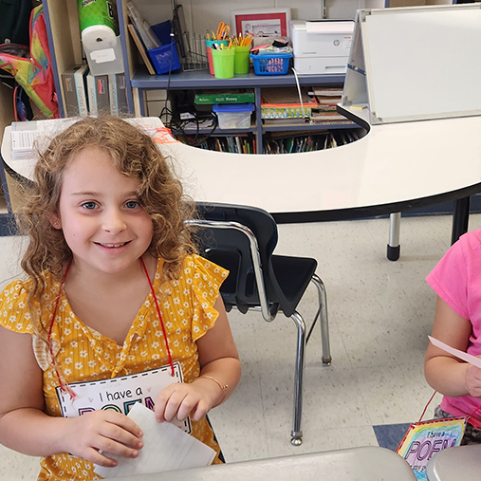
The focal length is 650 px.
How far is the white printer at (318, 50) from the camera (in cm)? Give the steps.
Endpoints: (291, 45), (351, 45)
Actual size ≈ 30.1 cm
Size in pixels = 351 - 291 = 60 px
Depth = focal length · actual size / size in pixels = 650 · 30.1 / 60 = 326.1 cm
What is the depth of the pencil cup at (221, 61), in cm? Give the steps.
Endpoints: (223, 48), (223, 78)
Actual size ≈ 14.8 cm
Size in pixels = 78 - 48 = 30 px
Depth = focal length · actual size / size in pixels = 650 · 14.8 / 30 = 320.7 cm
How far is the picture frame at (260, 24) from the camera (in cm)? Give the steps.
Endpoints: (231, 21), (290, 20)
Actual size ≈ 32.1 cm
Size in pixels = √((290 - 231)² + (21 - 20)²) = 59 px
Depth = focal length · actual size / size in pixels = 650 · 32.1 / 59 = 353.6 cm
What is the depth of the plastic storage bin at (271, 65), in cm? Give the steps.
Endpoints: (250, 58), (292, 58)
Actual size ≈ 21.0 cm
Size in pixels = 292 - 250 = 42 px
Depth = focal length · actual size / size in pixels = 650 · 21.0 / 42 = 325.0 cm
